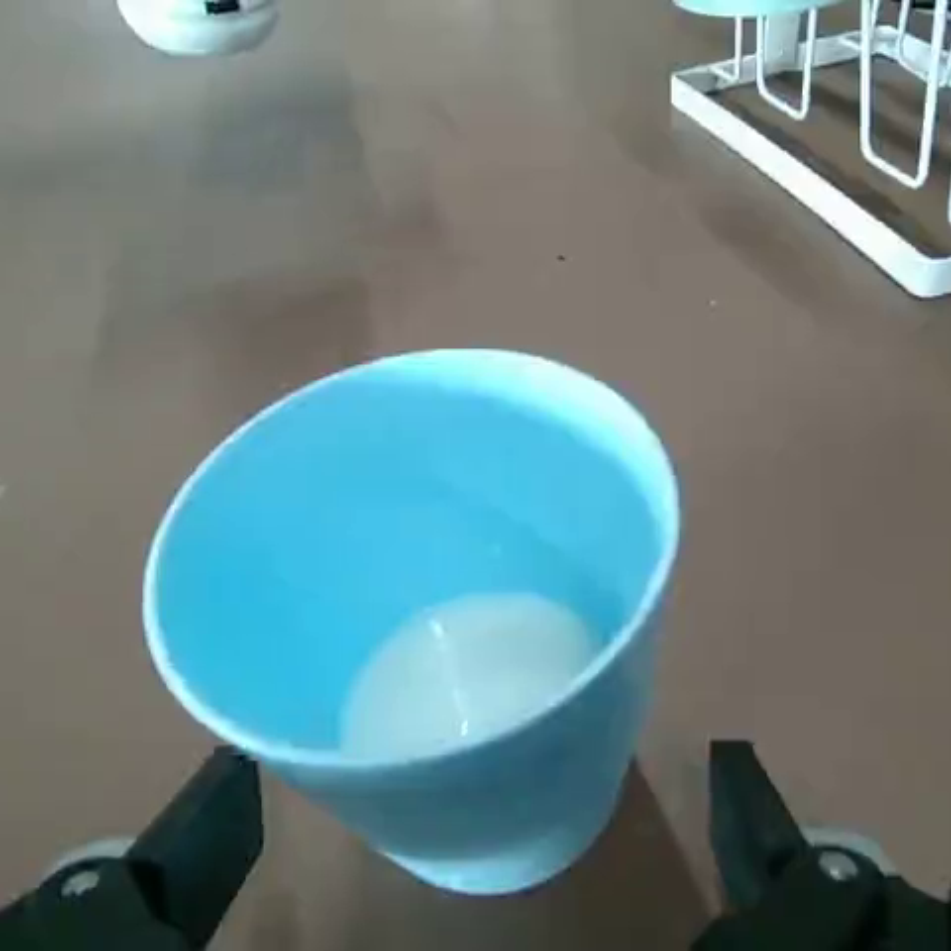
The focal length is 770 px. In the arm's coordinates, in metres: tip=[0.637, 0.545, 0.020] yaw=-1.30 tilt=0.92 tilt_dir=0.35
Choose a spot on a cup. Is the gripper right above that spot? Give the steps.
Cup: at (432, 575)
Going straight down, the gripper lands at: (491, 747)
Gap right in the picture ≈ -0.010 m
Gap up in the picture ≈ 0.030 m
Picture right, in the arm's axes = (cos(yaw), sin(yaw)) = (cos(-1.30), sin(-1.30)) = (0.267, -0.964)
Picture up, in the arm's axes = (-sin(yaw), cos(yaw)) = (0.964, 0.267)
Move = gap right × picture right + gap up × picture up = -0.010 × (0.267, -0.964) + 0.030 × (0.964, 0.267) = (0.026, 0.018) m
Goal = tip + move = (0.637, 0.545) + (0.026, 0.018) = (0.663, 0.563) m
Distance to move = √(0.026² + 0.018²) = 0.032 m
Lined up (within 0.02 m)? 0.032 ≥ 0.02, so no
